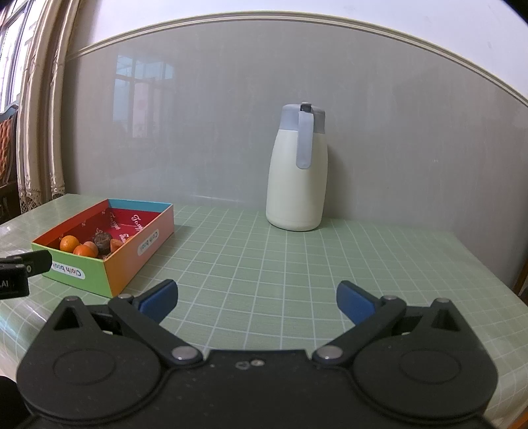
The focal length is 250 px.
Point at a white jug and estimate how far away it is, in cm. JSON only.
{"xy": [299, 157], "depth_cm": 42.9}
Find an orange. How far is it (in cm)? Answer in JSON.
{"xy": [68, 243], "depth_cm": 31.9}
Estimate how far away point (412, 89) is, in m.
0.488
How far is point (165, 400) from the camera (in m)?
0.039
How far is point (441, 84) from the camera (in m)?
0.460
